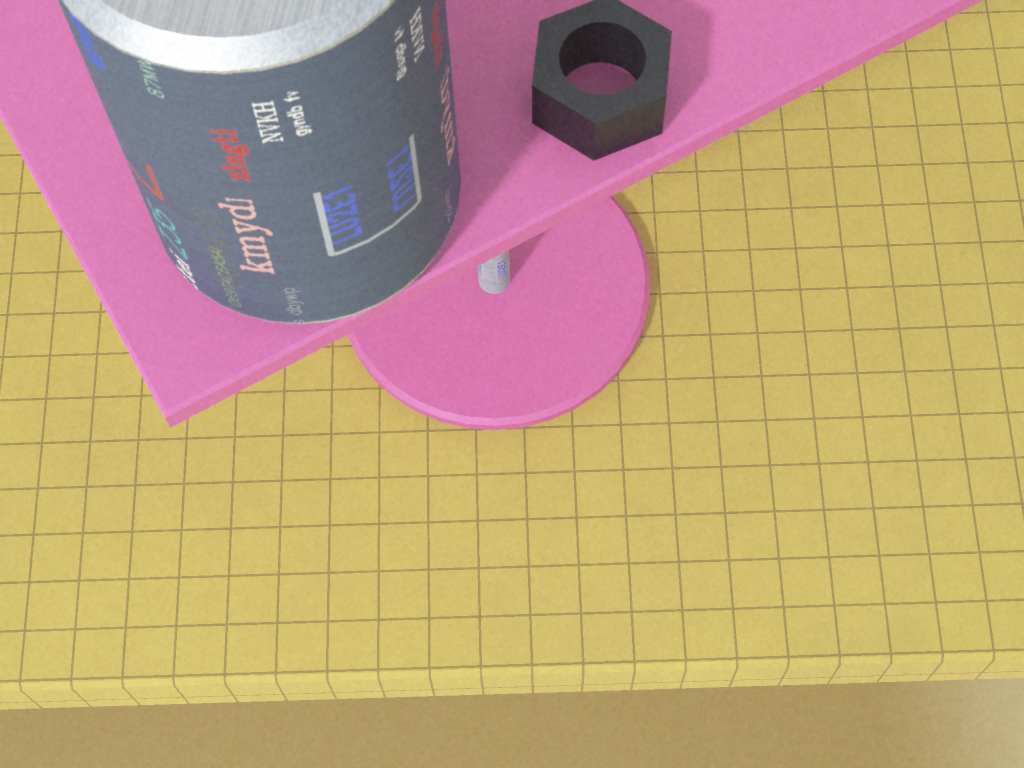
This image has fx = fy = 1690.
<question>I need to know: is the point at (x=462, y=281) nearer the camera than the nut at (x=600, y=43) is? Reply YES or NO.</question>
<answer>NO</answer>
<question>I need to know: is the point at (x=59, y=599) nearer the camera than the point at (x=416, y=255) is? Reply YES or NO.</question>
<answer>NO</answer>
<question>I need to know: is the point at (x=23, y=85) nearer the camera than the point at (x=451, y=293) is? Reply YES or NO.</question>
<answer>YES</answer>
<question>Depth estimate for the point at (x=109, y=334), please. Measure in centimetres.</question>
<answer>62.0cm</answer>
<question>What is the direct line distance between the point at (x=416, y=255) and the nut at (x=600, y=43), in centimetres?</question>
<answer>7.6cm</answer>
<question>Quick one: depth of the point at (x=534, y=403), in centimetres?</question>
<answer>59.8cm</answer>
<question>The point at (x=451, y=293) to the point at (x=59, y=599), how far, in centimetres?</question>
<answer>17.4cm</answer>
